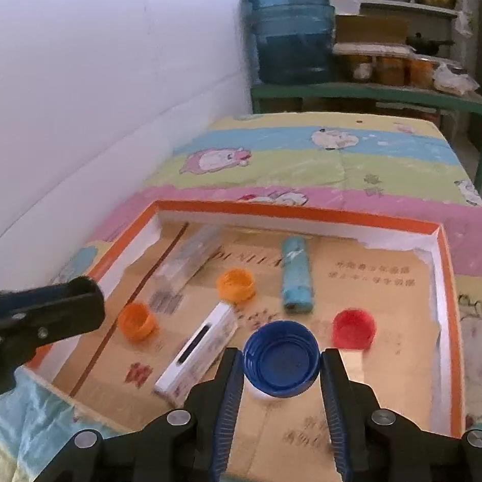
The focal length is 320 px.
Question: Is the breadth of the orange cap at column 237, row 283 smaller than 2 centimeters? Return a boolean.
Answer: False

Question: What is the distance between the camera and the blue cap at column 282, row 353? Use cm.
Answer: 12 centimeters

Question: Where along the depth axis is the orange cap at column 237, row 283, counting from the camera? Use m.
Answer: 0.26 meters

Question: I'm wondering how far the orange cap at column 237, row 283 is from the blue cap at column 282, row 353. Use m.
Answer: 0.14 meters

